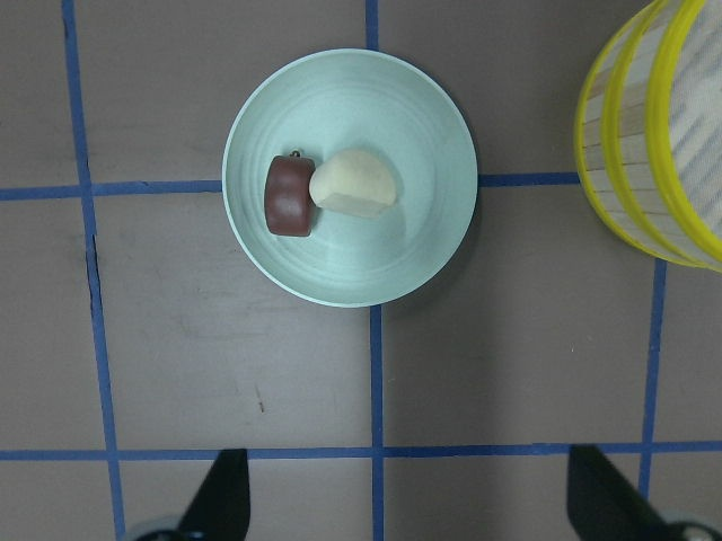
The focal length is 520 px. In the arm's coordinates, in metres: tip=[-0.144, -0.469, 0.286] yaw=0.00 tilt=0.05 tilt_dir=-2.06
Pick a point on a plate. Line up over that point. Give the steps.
Plate: pixel (336, 100)
Where the gripper would land: (386, 295)
Offset right in the picture ≈ -0.039 m
Offset up in the picture ≈ 0.156 m
Picture right, in the arm's axes = (cos(yaw), sin(yaw)) = (cos(0.00), sin(0.00)) = (1.000, 0.000)
Picture up, in the arm's axes = (-sin(yaw), cos(yaw)) = (0.000, 1.000)
Move = offset right × picture right + offset up × picture up = -0.039 × (1.000, 0.000) + 0.156 × (0.000, 1.000) = (-0.039, 0.156) m
Target = tip + move = (-0.144, -0.469) + (-0.039, 0.156) = (-0.183, -0.313) m
Distance to move = √((-0.039)² + 0.156²) = 0.161 m
Lined up before moving (within 0.02 m)? 0.161 ≥ 0.02, so no
